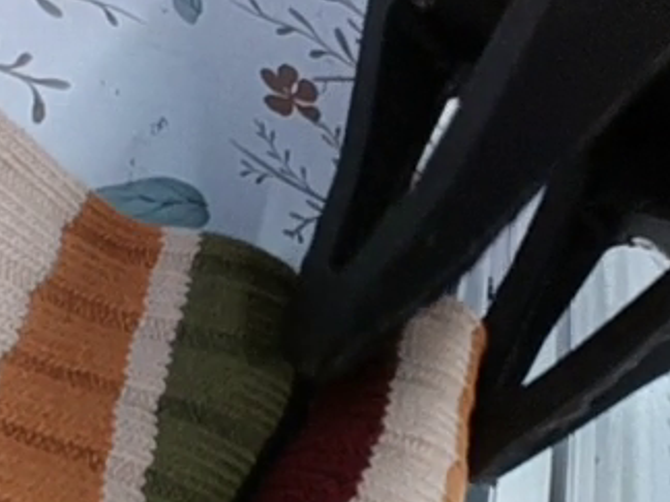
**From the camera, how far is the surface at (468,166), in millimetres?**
Approx. 88 mm.

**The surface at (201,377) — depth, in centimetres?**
Approx. 10.1 cm.

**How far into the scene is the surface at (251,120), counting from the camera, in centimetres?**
Approx. 15.4 cm.

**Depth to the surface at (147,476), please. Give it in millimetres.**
Approx. 88 mm.

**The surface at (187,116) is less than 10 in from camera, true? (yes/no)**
Yes.

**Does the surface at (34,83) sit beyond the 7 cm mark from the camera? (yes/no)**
Yes.

